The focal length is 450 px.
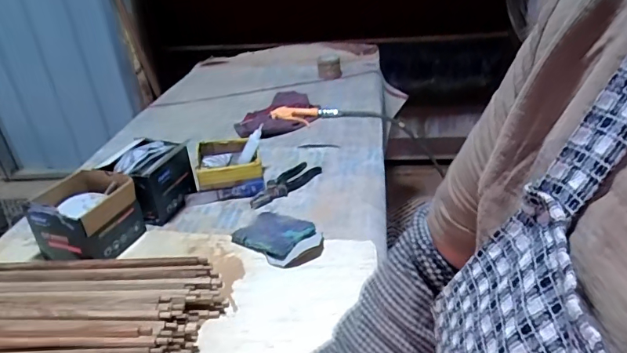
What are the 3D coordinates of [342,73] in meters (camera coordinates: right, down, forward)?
(0.095, -0.334, 1.441)

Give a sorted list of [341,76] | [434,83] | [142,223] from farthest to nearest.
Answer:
[434,83], [341,76], [142,223]

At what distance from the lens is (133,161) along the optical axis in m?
0.818

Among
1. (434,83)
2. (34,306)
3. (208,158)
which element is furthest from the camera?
(434,83)

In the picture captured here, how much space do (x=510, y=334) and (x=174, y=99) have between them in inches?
51.48

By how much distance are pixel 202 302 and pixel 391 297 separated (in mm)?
377

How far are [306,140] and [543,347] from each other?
93.4 centimetres

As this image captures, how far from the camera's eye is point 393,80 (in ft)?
7.525

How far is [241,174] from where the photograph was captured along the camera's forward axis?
2.982 ft

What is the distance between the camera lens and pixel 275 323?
62.8cm

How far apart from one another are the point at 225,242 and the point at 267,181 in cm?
18.9

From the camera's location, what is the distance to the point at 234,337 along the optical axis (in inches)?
24.27

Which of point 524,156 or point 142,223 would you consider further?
point 142,223

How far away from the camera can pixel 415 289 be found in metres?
0.344

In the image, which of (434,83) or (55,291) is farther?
(434,83)

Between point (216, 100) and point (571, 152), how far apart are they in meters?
1.266

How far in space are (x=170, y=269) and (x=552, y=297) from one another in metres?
0.602

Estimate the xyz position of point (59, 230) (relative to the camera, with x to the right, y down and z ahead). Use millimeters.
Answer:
(-408, 86, 715)

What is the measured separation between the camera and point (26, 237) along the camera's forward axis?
827mm

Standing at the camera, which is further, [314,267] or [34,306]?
[314,267]

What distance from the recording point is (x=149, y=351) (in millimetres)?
555

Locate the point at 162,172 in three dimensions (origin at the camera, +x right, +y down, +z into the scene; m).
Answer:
(-0.287, -0.007, 0.846)

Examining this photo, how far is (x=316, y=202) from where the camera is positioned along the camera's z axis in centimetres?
88.5
